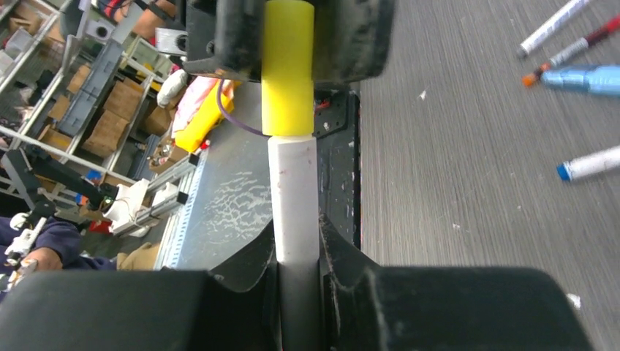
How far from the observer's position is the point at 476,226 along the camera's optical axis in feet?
1.00

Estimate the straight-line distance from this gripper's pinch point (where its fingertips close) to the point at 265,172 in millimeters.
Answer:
458

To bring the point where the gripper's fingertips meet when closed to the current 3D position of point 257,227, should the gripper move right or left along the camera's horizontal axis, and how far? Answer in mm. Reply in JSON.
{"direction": "left", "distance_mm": 80}

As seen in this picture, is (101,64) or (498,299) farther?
(101,64)

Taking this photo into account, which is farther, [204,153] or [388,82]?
[204,153]

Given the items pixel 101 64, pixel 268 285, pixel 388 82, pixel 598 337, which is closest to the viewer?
pixel 268 285

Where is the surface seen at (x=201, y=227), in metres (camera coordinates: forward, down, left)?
(0.683, 0.103, 0.227)

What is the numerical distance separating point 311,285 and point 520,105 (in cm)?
34.0

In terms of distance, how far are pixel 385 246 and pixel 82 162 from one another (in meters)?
3.86

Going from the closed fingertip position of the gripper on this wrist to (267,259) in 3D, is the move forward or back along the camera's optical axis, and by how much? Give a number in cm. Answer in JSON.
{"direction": "back", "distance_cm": 6.2}

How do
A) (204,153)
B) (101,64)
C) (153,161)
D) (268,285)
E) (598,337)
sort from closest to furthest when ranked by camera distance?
(268,285) → (598,337) → (204,153) → (153,161) → (101,64)

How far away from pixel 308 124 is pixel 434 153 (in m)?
0.33

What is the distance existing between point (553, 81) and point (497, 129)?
6.3cm

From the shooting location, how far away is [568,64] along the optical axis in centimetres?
30.7

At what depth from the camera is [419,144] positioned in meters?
0.39

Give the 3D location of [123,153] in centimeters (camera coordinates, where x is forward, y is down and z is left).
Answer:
(384.7, -31.3, 223.3)

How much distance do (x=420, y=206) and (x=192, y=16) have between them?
0.31m

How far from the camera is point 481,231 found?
0.983ft

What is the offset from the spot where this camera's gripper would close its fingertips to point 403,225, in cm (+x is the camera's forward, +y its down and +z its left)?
(21.1, 3.5, -11.4)

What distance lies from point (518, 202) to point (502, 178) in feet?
0.10

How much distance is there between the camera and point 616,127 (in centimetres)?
26.2

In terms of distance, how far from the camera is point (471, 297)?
0.03 meters

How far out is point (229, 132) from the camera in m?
0.80

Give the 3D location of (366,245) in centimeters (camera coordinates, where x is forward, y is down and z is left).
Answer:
(38.2, 8.0, -7.3)

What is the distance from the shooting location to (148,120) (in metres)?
3.95

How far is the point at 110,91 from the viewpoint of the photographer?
371.4cm

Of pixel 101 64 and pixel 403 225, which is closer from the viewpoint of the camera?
pixel 403 225
